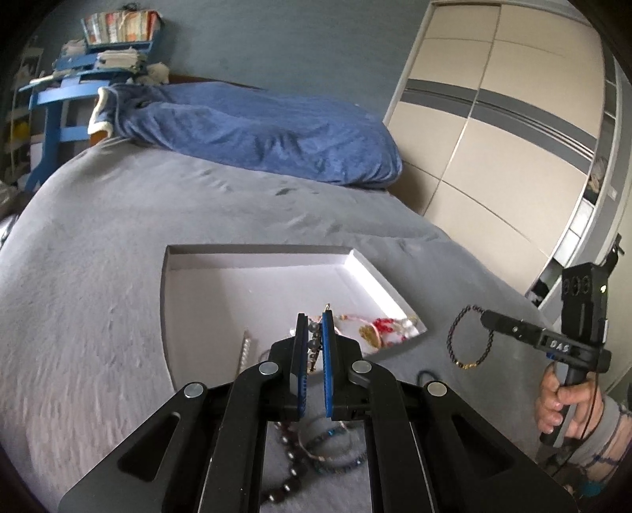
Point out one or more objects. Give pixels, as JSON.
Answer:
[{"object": "grey bead strand", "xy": [313, 339]}]

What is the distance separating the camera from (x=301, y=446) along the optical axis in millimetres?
155

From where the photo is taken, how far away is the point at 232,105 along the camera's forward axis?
0.89 m

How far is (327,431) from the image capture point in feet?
0.58

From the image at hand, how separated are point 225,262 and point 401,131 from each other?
195.8cm

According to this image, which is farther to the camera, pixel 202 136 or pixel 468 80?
pixel 468 80

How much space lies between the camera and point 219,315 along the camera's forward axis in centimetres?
24.8

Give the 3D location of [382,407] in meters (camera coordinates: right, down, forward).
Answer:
(0.019, 0.042, 0.058)

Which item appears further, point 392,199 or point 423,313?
point 392,199

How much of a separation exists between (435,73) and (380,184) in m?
1.34

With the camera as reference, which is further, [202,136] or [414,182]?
[414,182]

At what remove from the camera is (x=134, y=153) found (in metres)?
0.58

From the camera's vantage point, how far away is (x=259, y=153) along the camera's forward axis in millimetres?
863

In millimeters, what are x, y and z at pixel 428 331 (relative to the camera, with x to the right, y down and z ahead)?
(176, 111, 341)

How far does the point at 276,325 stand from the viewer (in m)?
0.27

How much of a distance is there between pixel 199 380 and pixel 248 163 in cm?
84.4

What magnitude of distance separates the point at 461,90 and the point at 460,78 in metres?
0.12

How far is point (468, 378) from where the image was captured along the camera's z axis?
272 millimetres
